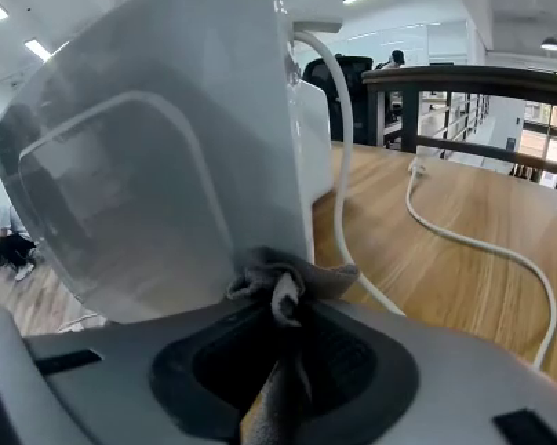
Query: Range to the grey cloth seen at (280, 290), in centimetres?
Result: 10.2 centimetres.
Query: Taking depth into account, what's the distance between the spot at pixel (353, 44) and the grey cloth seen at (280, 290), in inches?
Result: 232.1 inches.
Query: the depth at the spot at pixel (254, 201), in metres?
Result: 0.107 metres.
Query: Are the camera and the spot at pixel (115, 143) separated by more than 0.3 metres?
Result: No.
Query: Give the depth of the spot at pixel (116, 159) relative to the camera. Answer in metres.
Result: 0.105 metres.
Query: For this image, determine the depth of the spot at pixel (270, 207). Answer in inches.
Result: 4.2 inches.
